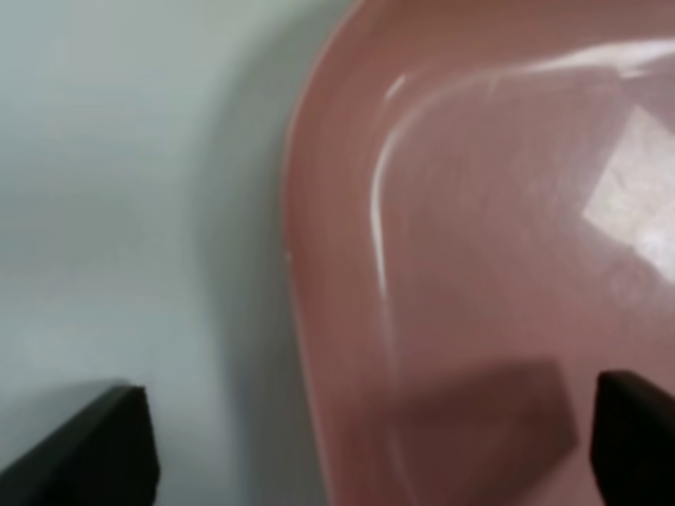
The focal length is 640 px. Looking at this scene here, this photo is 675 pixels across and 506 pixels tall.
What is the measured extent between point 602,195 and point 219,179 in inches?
3.08

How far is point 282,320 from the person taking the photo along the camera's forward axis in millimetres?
126

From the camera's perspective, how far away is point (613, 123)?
134 mm

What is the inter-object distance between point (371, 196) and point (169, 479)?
67 mm

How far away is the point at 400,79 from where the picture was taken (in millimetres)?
130

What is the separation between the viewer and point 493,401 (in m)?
0.131

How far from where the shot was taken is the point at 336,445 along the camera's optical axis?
0.414 ft

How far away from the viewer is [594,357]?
13.3 centimetres

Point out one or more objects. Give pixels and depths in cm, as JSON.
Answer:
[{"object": "plate", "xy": [475, 265], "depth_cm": 13.1}]

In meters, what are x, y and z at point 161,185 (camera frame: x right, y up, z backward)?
(-0.034, 0.012, -0.124)

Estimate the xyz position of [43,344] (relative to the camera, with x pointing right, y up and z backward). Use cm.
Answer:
(-5.5, -1.8, -12.1)

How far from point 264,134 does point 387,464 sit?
70mm

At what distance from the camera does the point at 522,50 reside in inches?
5.16

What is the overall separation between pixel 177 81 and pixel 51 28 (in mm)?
26

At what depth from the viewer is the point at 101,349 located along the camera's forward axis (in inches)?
4.81
